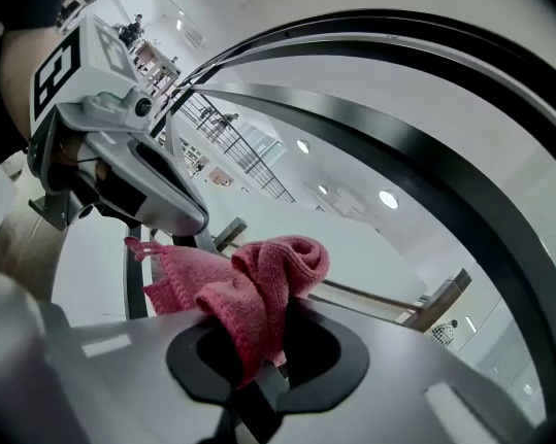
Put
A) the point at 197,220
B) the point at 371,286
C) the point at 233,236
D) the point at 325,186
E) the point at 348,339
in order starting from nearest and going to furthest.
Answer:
the point at 348,339
the point at 197,220
the point at 371,286
the point at 233,236
the point at 325,186

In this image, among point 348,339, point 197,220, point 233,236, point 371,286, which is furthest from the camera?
point 233,236

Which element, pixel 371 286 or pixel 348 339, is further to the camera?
pixel 371 286

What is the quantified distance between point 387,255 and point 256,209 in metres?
1.561

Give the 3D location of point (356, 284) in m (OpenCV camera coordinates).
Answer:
(0.668, 0.536, 1.193)

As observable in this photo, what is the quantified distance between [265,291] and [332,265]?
4.613 ft

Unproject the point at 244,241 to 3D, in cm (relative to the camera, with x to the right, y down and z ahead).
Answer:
(-41.0, 24.4, 189.3)

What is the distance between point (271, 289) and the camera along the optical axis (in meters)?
0.083

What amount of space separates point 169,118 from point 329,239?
1478 millimetres

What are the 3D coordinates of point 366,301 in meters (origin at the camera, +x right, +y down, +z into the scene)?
(0.730, 0.653, 1.101)

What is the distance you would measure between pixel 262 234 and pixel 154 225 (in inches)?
68.02

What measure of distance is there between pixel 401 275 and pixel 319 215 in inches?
37.53

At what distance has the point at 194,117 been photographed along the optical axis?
3.986m

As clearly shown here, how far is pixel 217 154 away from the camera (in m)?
4.532

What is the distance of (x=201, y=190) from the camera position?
2863mm

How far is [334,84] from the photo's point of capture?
2.819 meters

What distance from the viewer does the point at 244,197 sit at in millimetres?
2201

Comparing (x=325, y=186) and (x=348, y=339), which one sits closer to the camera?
(x=348, y=339)

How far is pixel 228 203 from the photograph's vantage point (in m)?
2.314

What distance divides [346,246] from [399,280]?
0.551 m

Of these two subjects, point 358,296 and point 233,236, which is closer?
point 358,296

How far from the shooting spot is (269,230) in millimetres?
1796

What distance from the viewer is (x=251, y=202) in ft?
6.922
